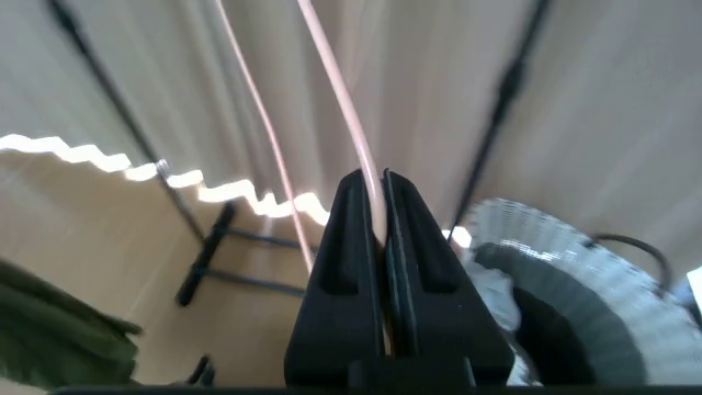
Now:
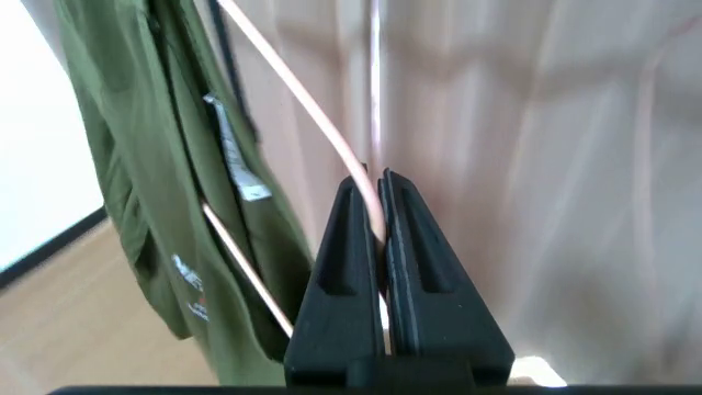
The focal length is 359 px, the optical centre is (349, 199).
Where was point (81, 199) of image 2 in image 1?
out of view
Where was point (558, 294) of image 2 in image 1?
[404, 149]
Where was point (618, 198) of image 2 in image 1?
[422, 48]
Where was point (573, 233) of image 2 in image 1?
[400, 88]
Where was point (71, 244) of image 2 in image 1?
out of view
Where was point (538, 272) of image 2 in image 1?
[384, 133]
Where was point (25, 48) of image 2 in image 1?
out of view
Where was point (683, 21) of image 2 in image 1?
out of view
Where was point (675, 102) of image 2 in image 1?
out of view
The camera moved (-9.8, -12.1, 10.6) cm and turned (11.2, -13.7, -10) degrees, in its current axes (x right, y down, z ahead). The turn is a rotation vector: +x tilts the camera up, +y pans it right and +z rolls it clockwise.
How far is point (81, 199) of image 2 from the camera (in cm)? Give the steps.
Same point in image 1: out of view, so can't triangulate
Depth ≈ 160.5 cm
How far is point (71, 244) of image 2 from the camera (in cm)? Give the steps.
Same point in image 1: out of view, so can't triangulate
Depth ≈ 151.5 cm
